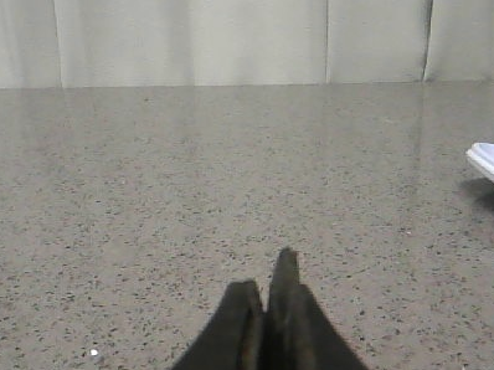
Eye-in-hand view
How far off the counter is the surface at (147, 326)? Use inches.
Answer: 0.0
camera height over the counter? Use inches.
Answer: 6.4
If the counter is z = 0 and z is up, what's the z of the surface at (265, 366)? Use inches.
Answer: 3.6
